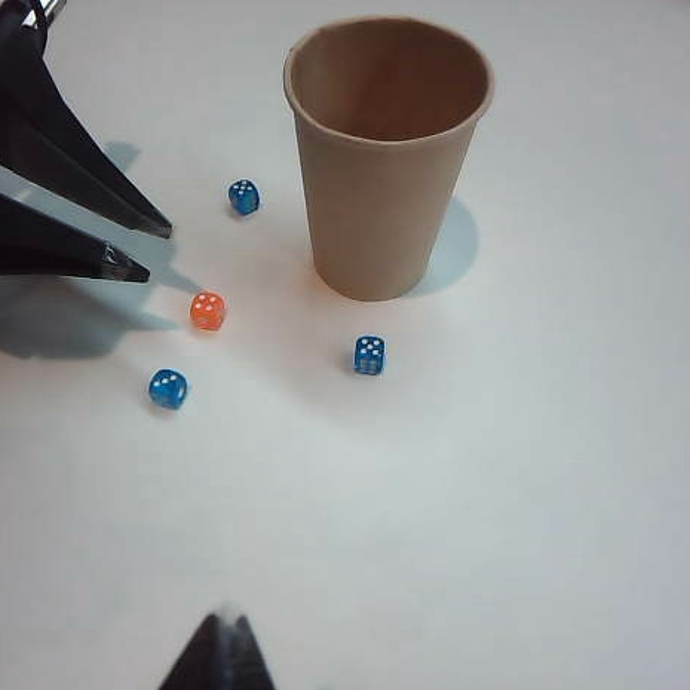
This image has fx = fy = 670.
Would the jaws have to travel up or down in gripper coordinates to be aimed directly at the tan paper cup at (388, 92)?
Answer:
up
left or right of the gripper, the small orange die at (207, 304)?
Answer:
left
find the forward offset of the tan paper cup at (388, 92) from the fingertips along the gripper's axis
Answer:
23.0 centimeters
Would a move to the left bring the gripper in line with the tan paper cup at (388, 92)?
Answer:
nope
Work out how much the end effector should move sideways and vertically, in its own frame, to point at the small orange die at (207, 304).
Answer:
3.0 centimeters to the left, then 5.0 centimeters down
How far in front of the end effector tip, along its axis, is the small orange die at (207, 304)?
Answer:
19.3 centimeters
